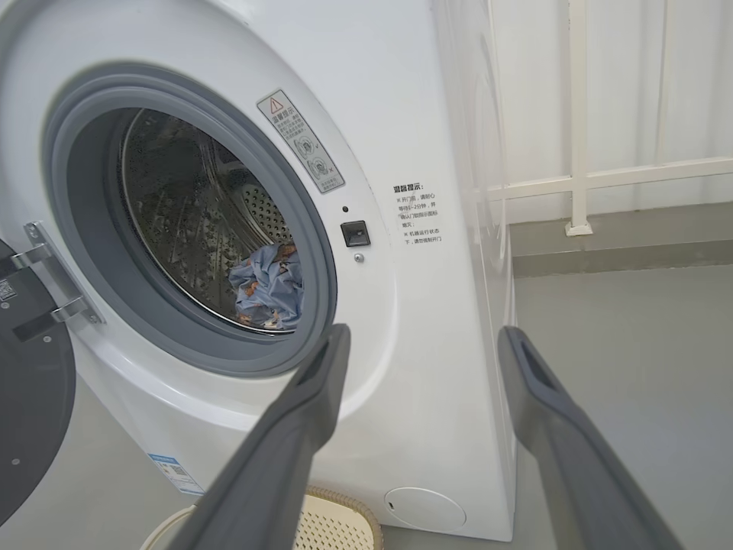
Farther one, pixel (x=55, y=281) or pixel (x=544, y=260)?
pixel (x=544, y=260)

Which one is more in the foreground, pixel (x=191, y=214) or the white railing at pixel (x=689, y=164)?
pixel (x=191, y=214)

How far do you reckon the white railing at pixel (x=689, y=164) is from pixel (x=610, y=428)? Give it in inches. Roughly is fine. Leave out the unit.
27

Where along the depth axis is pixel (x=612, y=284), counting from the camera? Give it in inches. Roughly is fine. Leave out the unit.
34

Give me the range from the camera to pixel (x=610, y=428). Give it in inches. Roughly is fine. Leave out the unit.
21

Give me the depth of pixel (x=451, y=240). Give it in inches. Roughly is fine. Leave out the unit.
10

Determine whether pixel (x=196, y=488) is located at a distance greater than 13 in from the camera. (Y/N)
Y

